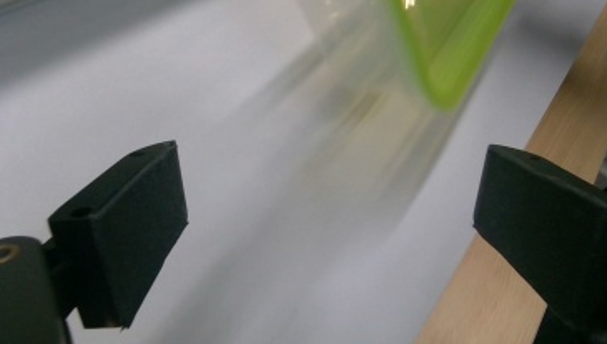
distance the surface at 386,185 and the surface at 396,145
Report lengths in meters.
0.027 m
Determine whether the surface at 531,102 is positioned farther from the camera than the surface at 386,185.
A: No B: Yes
B
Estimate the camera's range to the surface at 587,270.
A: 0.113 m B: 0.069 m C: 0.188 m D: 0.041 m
B
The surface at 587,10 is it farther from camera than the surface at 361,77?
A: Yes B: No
A
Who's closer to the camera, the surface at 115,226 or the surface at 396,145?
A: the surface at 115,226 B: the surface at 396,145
A
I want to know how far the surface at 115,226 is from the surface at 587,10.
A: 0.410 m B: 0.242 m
A
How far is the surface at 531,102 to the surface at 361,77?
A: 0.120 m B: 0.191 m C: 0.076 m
A
